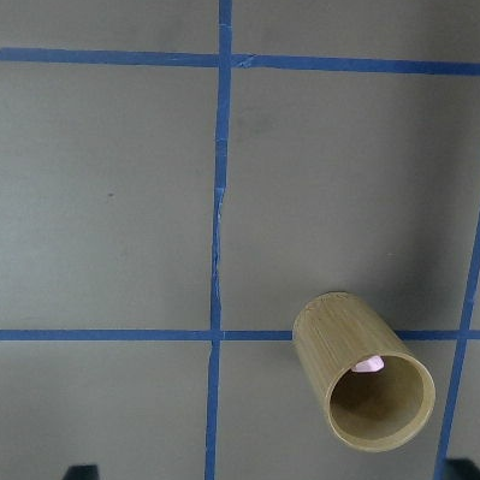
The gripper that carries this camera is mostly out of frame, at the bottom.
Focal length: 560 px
* **the bamboo cup approach-axis distance ahead of gripper (m):** 0.28
* **the bamboo cup lateral offset from jaws (m; positive means left):** -0.11
